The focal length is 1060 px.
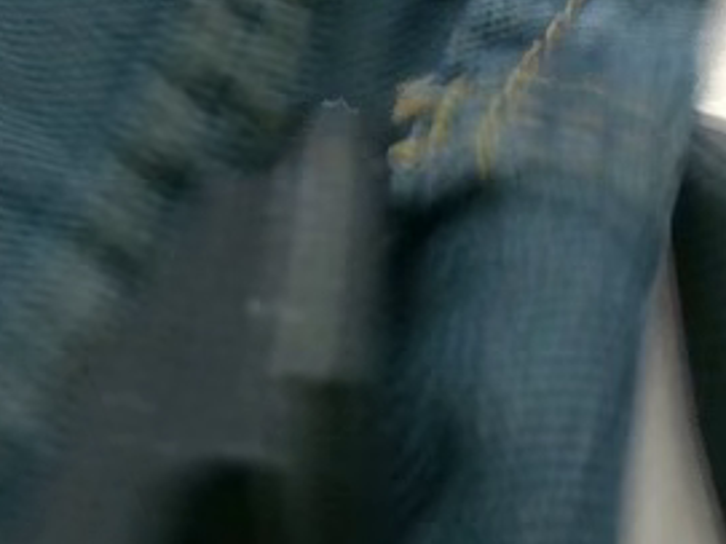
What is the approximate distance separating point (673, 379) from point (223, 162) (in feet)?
0.14

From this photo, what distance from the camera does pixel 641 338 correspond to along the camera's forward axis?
3.20 inches

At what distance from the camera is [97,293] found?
85 mm

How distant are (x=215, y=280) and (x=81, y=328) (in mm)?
22

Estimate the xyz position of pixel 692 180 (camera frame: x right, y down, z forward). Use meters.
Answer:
(0.026, -0.007, 0.082)

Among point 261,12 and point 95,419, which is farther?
point 261,12

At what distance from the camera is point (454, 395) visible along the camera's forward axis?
78 mm

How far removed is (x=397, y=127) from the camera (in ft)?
0.29

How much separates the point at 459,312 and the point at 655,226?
1.7 centimetres

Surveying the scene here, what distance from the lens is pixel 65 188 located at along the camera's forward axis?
0.293 feet

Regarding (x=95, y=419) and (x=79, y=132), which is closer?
(x=95, y=419)

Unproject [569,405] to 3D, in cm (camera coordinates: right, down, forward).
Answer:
(1.5, 0.9, 7.7)

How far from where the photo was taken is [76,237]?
0.286 ft

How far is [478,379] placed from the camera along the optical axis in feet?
0.26

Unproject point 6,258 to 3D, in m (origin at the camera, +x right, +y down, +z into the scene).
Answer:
(-0.029, -0.001, 0.088)

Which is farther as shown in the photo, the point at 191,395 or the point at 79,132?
the point at 79,132

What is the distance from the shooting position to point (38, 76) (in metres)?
0.09

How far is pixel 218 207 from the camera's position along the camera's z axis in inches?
2.83
